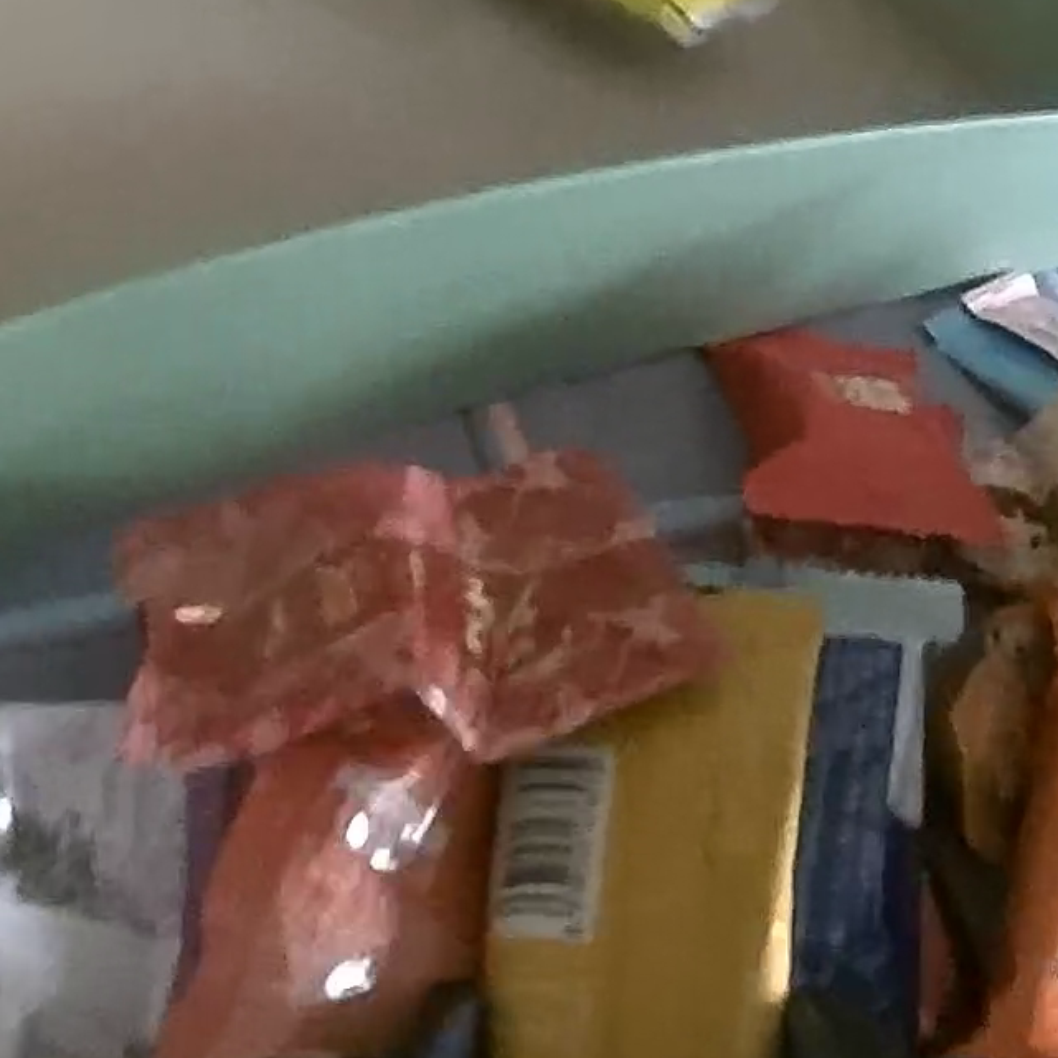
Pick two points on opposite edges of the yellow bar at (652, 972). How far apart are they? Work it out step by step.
Physical size ≈ 3.6 cm
Opposite edges: (485, 961), (788, 982)
Size in pixels = √((788 - 485)² + (982 - 961)²) = 304 px
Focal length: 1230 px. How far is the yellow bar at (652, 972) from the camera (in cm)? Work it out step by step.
Depth = focal length · physical size / size in pixels = 1230 · 3.6 / 304 = 14.6 cm
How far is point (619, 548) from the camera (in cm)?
16.6
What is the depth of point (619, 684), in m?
0.154
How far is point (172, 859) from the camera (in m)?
0.171
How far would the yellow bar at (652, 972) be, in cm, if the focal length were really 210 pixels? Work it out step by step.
Depth = focal length · physical size / size in pixels = 210 · 3.6 / 304 = 2.5 cm
